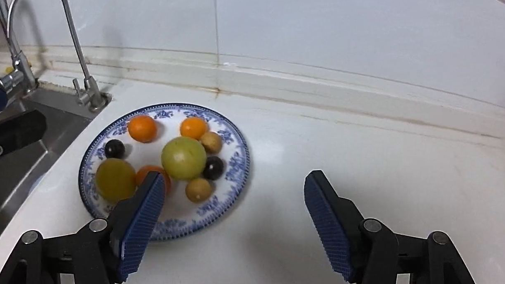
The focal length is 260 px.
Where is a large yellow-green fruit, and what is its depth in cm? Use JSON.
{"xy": [184, 155], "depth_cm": 25.6}
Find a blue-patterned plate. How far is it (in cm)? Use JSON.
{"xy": [181, 217], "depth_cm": 24.1}
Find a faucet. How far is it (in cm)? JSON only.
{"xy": [91, 95], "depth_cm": 40.7}
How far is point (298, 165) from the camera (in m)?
0.305
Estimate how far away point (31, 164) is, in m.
0.302
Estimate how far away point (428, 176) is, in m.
0.267
